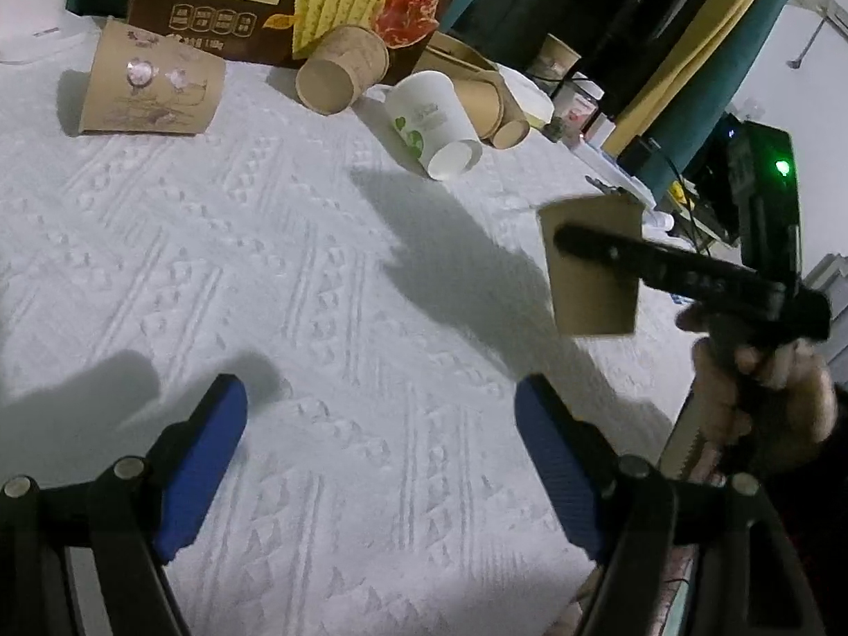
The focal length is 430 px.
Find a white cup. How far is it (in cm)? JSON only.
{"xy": [424, 108], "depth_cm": 34.5}
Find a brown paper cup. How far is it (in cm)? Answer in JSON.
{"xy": [347, 61], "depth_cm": 33.0}
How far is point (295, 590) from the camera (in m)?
0.122
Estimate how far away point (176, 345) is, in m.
0.168
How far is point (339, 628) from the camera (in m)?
0.117
